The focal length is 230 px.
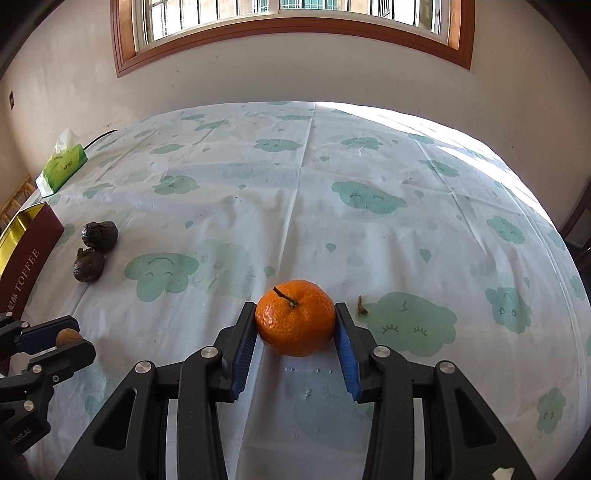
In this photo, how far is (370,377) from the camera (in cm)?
6.8

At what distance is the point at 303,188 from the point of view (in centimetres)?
20.9

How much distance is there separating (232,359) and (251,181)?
0.18 metres

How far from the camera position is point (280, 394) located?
3.92 inches

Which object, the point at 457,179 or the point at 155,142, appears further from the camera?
the point at 155,142

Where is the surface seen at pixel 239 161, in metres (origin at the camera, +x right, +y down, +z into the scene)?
(-0.064, -0.107, 0.250)

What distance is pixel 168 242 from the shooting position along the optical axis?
6.62 inches

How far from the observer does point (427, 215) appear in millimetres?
187

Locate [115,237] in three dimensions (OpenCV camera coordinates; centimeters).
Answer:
(-16.4, -1.2, 16.1)

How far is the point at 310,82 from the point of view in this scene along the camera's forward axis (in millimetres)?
658

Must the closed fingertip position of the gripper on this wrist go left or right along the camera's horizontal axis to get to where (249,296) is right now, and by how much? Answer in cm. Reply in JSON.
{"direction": "left", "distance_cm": 2.9}

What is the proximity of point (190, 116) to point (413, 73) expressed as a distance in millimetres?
772

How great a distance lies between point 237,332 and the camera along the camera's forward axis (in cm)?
9.0

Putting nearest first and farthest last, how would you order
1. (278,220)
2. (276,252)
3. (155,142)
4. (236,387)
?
(236,387) → (276,252) → (278,220) → (155,142)

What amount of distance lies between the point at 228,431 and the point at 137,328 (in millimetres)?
89

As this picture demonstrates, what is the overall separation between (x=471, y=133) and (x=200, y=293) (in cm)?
110.5

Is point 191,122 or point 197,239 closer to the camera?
point 197,239

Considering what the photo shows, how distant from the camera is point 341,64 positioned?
1.939 feet

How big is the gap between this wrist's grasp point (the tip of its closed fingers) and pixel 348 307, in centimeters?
3.2

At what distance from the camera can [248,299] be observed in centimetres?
13.6

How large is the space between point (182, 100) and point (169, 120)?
48.2cm

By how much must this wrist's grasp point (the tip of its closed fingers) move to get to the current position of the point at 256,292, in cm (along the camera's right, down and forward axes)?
(-2.4, -1.0, 0.9)

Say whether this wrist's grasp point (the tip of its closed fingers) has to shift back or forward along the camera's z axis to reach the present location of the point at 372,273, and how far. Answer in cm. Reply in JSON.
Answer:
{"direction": "forward", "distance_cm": 1.9}

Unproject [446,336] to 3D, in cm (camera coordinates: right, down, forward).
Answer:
(9.7, 5.5, 11.4)

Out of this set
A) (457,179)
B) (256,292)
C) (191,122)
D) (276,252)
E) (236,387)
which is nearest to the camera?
(236,387)

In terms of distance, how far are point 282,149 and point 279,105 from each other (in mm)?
247
